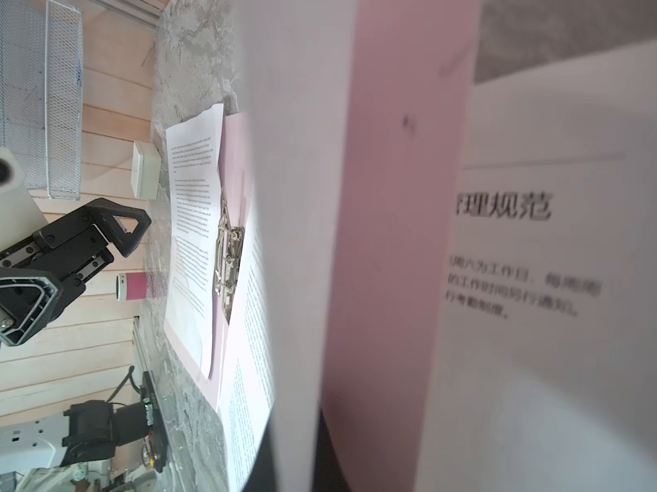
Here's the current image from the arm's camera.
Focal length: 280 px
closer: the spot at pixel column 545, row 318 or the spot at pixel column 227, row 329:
spot at pixel column 545, row 318
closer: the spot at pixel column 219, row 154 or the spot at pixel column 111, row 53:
spot at pixel column 219, row 154
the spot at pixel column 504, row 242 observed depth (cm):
11.3
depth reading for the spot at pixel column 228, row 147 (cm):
27.9
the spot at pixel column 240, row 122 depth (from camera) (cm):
26.4
